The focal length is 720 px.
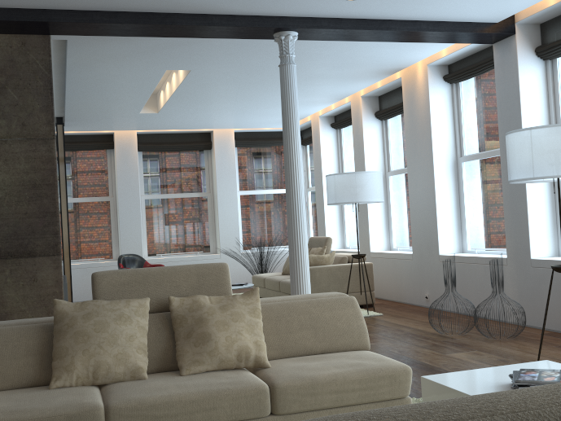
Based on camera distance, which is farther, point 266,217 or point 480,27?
point 266,217

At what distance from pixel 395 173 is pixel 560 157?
561 centimetres

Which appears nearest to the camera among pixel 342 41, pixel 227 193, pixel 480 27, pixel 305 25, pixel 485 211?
pixel 305 25

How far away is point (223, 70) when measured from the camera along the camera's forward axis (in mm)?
8457

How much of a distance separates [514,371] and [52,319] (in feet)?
8.47

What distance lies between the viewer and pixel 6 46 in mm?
6133

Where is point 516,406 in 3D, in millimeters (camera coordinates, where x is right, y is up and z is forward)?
(246, -205, 754)

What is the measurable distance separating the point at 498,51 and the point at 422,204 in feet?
7.70

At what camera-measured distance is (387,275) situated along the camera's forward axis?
10183 mm

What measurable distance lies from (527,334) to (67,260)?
7304mm

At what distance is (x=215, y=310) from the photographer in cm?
397

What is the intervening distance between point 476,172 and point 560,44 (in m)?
2.07

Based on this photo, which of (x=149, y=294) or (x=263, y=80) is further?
(x=263, y=80)

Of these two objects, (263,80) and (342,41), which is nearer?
(342,41)

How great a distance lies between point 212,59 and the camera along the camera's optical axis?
25.9ft

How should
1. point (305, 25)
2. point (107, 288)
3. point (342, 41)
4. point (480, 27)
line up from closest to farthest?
point (107, 288)
point (305, 25)
point (480, 27)
point (342, 41)

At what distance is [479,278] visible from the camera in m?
7.95

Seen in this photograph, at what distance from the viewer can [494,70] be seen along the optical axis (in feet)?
24.5

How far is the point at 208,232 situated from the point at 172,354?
9.91 m

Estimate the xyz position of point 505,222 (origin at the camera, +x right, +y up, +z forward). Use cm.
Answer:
(231, -13, 744)

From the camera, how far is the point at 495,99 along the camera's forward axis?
8126 mm

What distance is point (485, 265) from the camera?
782 centimetres

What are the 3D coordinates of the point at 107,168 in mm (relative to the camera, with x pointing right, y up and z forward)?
(-3201, 767, 13326)
